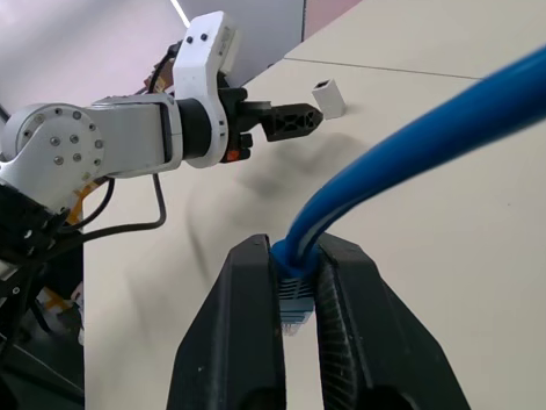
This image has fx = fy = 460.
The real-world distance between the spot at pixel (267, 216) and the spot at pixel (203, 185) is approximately 0.130 m.
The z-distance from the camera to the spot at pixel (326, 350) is 0.073 m.
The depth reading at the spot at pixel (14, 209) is 0.262 m.
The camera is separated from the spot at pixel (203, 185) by 0.484 m.
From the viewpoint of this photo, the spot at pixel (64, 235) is 0.308 m away.
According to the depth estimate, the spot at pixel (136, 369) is 0.300 m from the camera.
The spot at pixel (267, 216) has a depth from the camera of 0.378 m.
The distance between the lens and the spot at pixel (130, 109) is 0.301 m.
